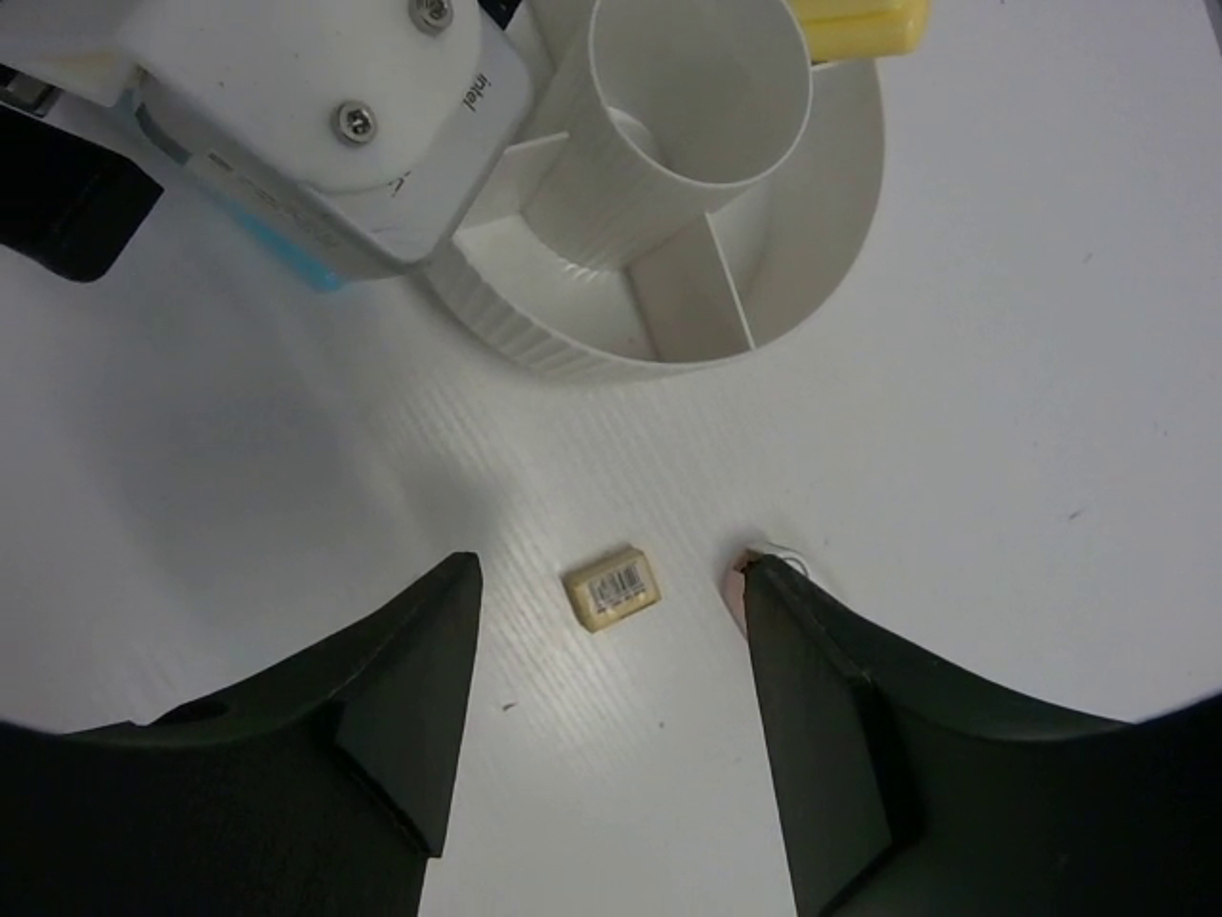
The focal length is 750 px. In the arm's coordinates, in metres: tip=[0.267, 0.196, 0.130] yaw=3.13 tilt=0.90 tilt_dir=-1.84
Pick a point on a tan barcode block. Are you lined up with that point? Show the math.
Tan barcode block: pixel (617, 587)
Spot straight below the gripper: (495, 525)
Gap right in the picture ≈ 0.045 m
Gap up in the picture ≈ -0.024 m
Picture right, in the arm's axes = (cos(yaw), sin(yaw)) = (cos(3.13), sin(3.13)) = (-1.000, 0.012)
Picture up, in the arm's axes = (-sin(yaw), cos(yaw)) = (-0.012, -1.000)
Move = gap right * picture right + gap up * picture up = 0.045 * (-1.000, 0.012) + (-0.024) * (-0.012, -1.000) = (-0.045, 0.025) m
Target = tip + move = (0.267, 0.196) + (-0.045, 0.025) = (0.222, 0.221) m
Length of the move = sqrt((-0.045)^2 + 0.025^2) = 0.051 m
Lined up (within 0.02 m)? 0.051 >= 0.02, so no
